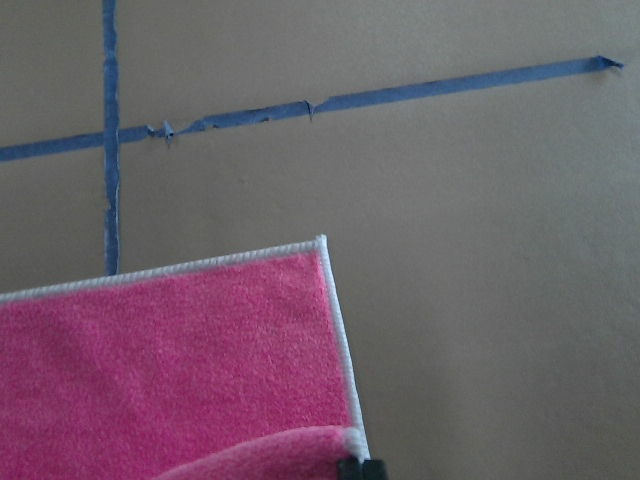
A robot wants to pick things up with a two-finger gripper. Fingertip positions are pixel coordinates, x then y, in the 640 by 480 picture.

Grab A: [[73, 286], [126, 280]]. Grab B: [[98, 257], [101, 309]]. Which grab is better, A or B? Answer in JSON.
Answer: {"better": "B", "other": "slips"}

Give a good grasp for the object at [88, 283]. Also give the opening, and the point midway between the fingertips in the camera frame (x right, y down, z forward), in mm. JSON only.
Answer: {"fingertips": [[81, 310], [95, 257]], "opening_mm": 31, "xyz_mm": [-134, 26, 266]}

